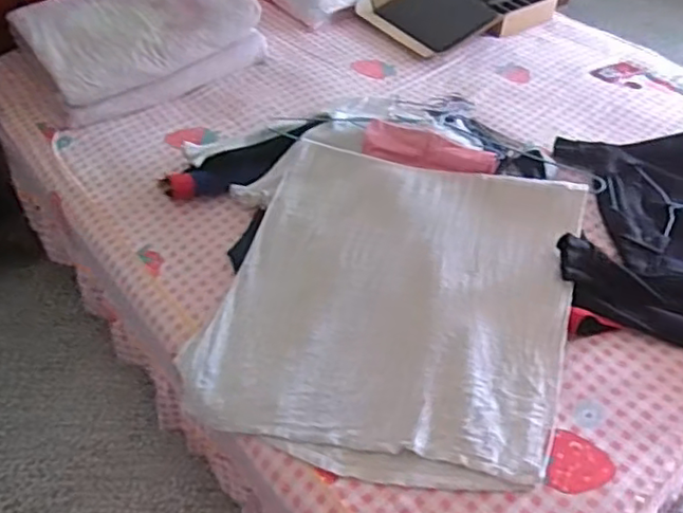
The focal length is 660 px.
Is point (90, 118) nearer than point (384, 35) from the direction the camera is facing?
Yes

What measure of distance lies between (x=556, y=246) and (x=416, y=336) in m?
0.353

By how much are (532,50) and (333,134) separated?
0.906 metres

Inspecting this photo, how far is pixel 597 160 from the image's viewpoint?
1564mm

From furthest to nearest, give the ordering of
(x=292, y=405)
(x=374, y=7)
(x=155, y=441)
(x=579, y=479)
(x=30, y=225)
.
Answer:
1. (x=374, y=7)
2. (x=30, y=225)
3. (x=155, y=441)
4. (x=292, y=405)
5. (x=579, y=479)

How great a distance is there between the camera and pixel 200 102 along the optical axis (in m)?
1.847

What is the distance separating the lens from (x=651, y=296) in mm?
1262

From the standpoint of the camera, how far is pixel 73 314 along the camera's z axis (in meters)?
2.025

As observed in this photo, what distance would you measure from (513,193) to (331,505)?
2.390 feet

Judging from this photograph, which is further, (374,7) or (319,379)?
(374,7)

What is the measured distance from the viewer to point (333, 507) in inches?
42.15

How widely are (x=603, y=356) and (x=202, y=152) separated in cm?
99.3

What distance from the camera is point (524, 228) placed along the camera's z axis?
135.9cm

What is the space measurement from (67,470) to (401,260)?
101.5 cm

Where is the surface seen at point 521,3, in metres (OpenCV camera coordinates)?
(0.616, -0.865, 2.216)

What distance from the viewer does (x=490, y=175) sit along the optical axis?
1460 mm

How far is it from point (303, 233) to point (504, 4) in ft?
4.306

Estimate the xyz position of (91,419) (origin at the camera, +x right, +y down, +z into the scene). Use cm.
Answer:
(-65.2, 42.1, 176.9)

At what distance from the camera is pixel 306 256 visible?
1372 millimetres

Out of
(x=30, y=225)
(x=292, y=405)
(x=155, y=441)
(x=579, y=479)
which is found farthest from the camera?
(x=30, y=225)

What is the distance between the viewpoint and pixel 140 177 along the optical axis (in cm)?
168.5

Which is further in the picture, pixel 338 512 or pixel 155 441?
pixel 155 441

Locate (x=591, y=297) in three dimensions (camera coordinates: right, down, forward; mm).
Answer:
(476, 76, 1270)
